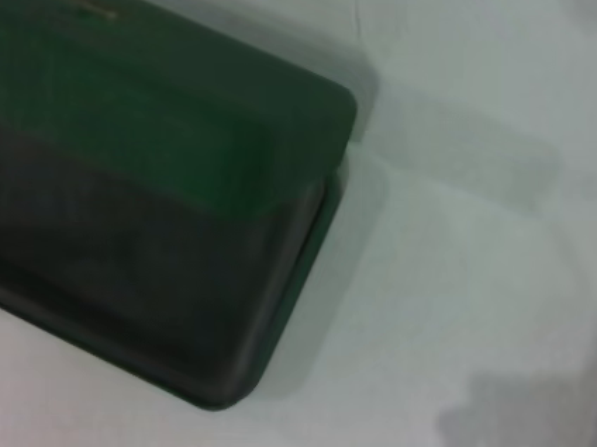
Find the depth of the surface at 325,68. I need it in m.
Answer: 0.20 m
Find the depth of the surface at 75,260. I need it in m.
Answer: 0.21 m
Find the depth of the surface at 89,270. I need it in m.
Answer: 0.21 m
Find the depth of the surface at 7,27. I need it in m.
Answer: 0.14 m
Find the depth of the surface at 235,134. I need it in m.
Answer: 0.14 m
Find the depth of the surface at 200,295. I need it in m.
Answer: 0.20 m
